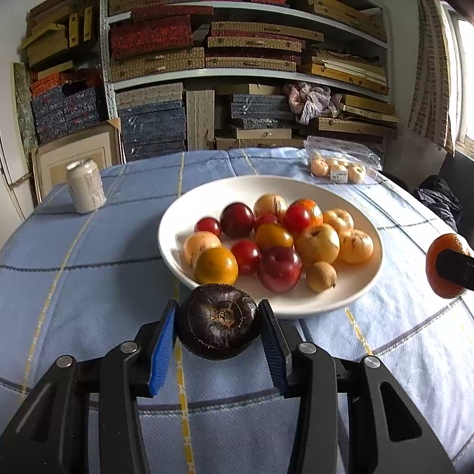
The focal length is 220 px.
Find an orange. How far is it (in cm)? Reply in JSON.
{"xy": [214, 265], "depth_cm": 17.3}
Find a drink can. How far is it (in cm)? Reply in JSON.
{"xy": [83, 177], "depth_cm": 31.2}
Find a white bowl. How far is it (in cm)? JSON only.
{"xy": [206, 199], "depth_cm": 30.8}
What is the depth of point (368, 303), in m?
0.19
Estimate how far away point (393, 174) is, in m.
1.25
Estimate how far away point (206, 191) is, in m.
0.31
